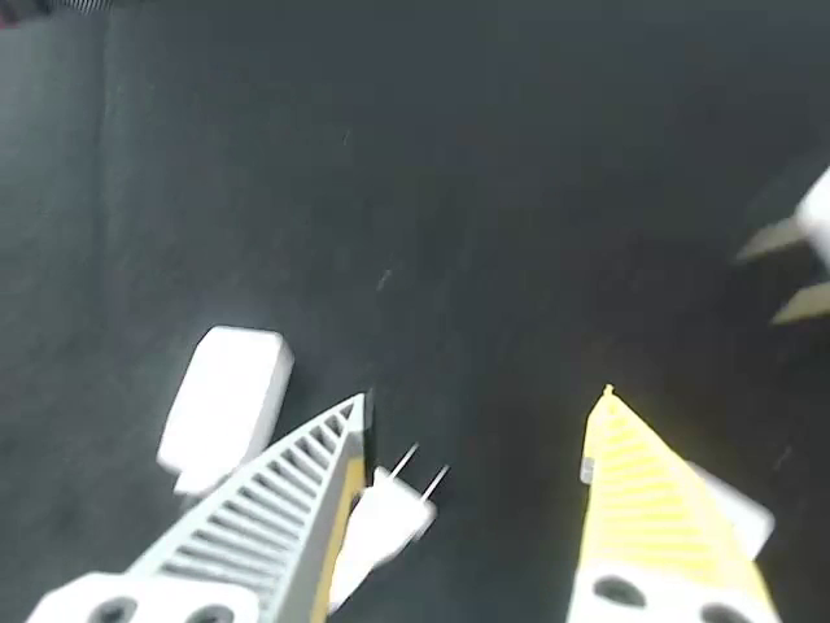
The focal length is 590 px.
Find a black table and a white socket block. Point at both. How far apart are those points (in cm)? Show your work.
Black table: at (428, 195), depth ≈ 27.1 cm
White socket block: at (227, 396), depth ≈ 20.6 cm
Offset across the image ≈ 11.0 cm
Depth offset = 27.1 - 20.6 = 6.5 cm
Total distance = √(offset across the image² + depth offset²) = √(11.0² + 6.5²) = 12.8 cm
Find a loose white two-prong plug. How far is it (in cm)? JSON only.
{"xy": [387, 510], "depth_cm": 19.6}
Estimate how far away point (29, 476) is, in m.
0.215
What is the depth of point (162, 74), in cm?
33.0
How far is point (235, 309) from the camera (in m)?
0.246
